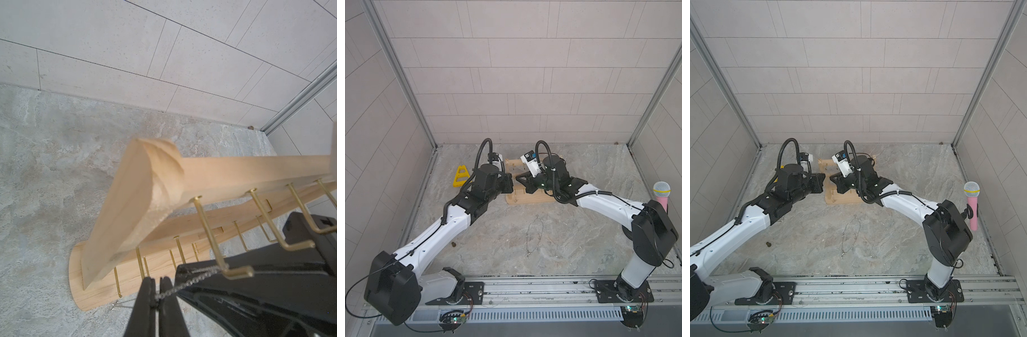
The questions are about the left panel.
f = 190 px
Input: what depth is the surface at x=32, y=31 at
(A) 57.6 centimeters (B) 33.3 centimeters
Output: B
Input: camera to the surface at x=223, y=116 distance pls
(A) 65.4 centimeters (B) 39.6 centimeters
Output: A
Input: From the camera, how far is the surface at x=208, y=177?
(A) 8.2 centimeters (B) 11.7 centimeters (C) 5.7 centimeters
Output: A
